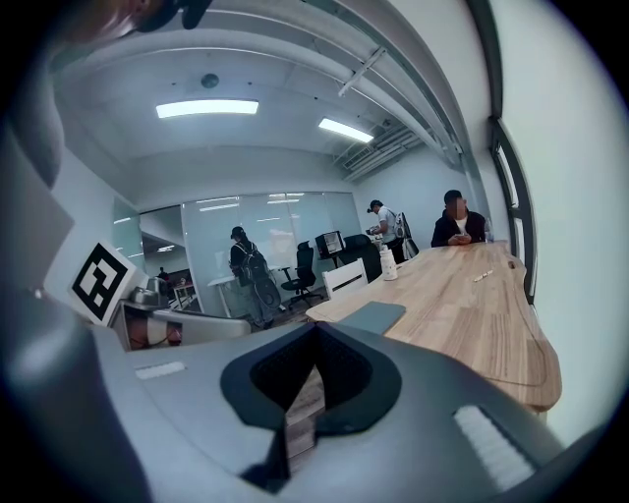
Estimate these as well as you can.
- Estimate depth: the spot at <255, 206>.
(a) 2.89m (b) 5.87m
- (a)
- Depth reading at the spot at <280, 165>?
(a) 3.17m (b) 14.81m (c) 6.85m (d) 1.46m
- (a)
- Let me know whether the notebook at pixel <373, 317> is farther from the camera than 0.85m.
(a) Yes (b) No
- (b)
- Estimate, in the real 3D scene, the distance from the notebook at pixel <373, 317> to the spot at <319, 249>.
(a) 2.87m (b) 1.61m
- (a)
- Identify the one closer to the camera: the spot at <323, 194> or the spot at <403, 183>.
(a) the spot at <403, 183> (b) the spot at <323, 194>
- (a)
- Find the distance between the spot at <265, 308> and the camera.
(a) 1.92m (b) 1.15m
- (a)
